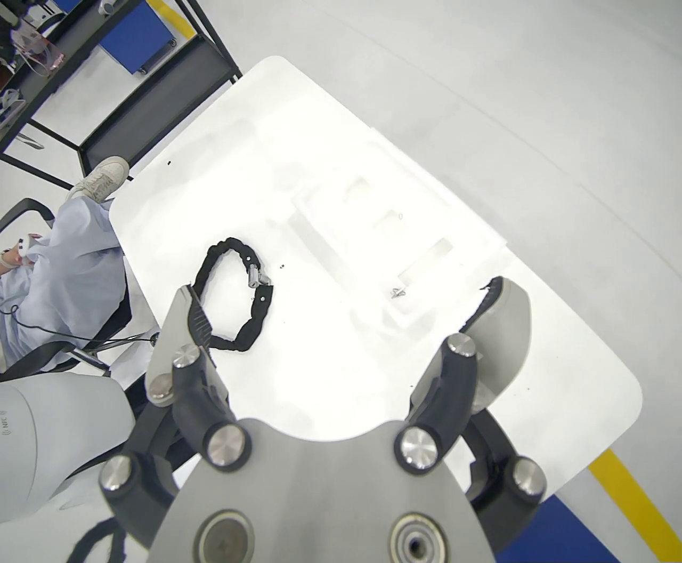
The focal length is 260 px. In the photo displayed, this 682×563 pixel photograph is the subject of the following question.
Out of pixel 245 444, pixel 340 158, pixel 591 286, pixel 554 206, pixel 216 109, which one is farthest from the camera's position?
pixel 554 206

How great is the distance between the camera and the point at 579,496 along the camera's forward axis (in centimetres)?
69.1

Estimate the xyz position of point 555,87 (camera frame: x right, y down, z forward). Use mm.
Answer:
(1003, -817, 1015)

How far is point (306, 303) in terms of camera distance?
0.459 metres

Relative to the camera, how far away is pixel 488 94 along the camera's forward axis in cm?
108.3

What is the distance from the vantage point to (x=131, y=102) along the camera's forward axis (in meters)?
1.048

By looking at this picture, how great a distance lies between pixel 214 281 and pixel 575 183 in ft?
4.319

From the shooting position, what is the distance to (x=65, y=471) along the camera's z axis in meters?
0.355

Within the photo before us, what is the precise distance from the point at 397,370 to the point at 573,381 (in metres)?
0.254

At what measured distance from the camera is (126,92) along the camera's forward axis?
1.754 m

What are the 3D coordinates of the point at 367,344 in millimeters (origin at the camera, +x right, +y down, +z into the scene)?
(60, 121, 420)

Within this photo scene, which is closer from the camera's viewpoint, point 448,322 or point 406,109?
point 448,322

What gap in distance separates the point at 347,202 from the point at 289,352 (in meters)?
0.281

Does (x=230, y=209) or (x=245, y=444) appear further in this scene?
(x=230, y=209)

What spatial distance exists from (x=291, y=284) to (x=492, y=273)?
34.1 centimetres

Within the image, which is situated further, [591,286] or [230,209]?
[591,286]

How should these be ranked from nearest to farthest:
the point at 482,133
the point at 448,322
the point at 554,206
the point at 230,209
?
the point at 448,322 < the point at 230,209 < the point at 554,206 < the point at 482,133

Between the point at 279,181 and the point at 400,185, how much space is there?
248mm

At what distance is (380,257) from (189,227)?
1.398 ft

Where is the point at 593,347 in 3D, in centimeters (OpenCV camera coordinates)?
(38.6, 11.2, 33.9)

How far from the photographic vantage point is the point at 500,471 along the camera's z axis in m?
0.068

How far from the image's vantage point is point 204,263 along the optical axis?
0.503 metres

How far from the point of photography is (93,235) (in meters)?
0.638
